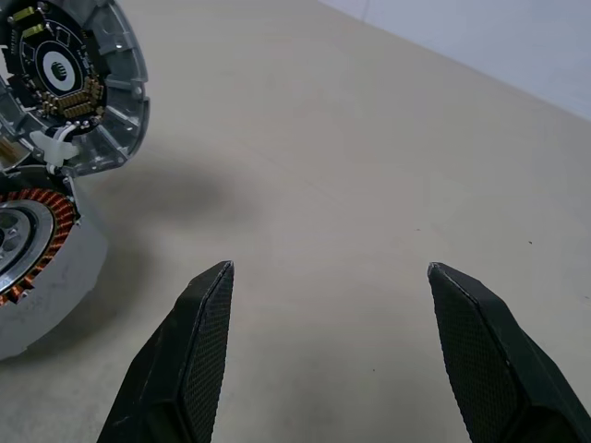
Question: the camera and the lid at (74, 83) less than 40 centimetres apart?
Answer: yes

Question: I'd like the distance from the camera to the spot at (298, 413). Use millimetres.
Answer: ~136 millimetres

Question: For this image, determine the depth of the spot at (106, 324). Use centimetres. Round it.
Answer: ~18 centimetres

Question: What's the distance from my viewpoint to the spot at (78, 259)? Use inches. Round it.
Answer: ~6 inches

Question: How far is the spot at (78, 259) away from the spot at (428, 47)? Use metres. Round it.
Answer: ~0.51 metres

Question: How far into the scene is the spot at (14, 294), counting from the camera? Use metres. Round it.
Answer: ~0.13 metres

